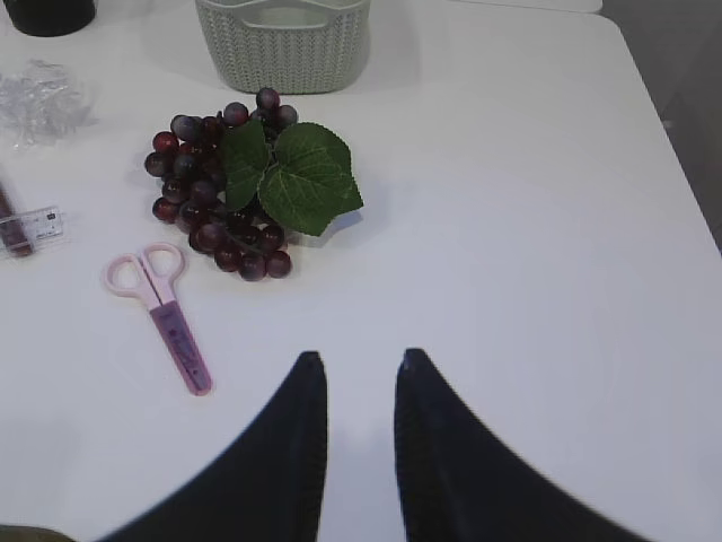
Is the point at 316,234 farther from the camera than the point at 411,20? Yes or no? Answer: No.
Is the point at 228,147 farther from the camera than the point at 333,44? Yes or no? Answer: No.
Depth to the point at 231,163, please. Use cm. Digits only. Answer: 39.8
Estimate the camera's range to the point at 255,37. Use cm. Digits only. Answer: 45.3
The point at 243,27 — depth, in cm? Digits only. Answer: 44.5
